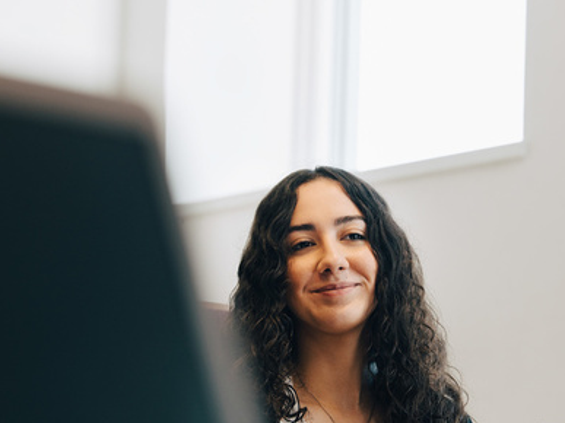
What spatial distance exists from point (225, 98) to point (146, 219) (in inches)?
184

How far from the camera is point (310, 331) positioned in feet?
8.93

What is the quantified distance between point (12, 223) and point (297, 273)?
233 centimetres

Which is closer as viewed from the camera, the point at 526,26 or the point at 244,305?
the point at 244,305

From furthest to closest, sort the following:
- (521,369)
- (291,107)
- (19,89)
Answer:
1. (291,107)
2. (521,369)
3. (19,89)

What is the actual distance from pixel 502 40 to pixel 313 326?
211 centimetres

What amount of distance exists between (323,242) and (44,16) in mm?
2821

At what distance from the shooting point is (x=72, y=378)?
374mm

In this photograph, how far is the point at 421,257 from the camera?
4.16 m

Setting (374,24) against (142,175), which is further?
(374,24)

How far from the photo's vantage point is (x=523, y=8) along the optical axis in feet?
14.6

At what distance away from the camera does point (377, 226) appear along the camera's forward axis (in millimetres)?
2793

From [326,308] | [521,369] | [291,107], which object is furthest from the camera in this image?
[291,107]

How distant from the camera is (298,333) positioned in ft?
9.01

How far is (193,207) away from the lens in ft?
16.3

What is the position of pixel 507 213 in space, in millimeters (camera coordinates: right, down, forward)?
(696, 7, 3953)

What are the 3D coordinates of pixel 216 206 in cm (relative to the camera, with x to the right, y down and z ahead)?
(-25, -2, 487)

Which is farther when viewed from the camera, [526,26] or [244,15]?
[244,15]

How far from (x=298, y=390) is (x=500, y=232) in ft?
4.83

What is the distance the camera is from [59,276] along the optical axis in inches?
14.8

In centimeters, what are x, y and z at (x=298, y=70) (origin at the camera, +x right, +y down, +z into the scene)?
(6, -55, 500)

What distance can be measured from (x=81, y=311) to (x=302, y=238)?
2383 millimetres

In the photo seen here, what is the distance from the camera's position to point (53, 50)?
522cm
